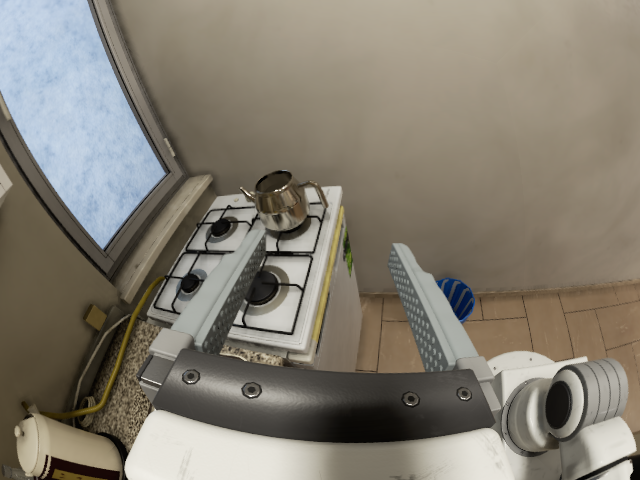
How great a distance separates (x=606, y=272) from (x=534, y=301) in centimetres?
61.7

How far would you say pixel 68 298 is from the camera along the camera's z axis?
0.462 m

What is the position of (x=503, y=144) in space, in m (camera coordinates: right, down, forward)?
(0.624, -0.325, 0.695)

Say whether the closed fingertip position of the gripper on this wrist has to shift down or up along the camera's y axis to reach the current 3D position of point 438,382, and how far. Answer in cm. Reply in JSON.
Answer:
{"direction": "down", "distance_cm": 3.1}

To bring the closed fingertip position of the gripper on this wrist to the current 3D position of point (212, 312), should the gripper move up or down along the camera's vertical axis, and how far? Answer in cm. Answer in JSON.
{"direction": "down", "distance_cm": 2.1}

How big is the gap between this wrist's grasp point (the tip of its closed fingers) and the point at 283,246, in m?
0.555

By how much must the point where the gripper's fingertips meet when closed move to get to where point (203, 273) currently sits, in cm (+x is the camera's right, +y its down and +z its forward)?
(-34.4, 9.2, 53.7)

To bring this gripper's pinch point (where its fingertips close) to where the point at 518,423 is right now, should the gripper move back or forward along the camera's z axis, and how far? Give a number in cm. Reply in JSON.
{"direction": "forward", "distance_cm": 7.7}

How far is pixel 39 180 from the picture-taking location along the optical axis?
0.413 m

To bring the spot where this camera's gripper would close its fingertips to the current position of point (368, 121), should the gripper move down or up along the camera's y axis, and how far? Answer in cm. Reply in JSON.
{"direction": "up", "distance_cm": 38.5}

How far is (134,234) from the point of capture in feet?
2.623

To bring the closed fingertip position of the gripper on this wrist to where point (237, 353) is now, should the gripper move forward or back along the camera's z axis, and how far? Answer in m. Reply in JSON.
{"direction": "forward", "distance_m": 0.332}

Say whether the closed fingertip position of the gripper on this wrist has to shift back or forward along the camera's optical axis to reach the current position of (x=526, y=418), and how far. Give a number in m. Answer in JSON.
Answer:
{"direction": "forward", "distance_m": 0.060}

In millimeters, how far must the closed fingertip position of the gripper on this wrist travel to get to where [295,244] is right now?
545

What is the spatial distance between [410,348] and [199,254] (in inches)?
44.08

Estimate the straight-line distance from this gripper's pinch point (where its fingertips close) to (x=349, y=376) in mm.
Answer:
114

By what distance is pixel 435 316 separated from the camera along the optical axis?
97 millimetres

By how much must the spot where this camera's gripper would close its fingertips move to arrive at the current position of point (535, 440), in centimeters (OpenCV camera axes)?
(29.5, 27.5, 2.8)

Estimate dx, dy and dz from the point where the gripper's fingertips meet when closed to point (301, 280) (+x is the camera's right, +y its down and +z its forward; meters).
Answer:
(-0.050, 0.092, 0.451)

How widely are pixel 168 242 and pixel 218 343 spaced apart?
0.940 meters
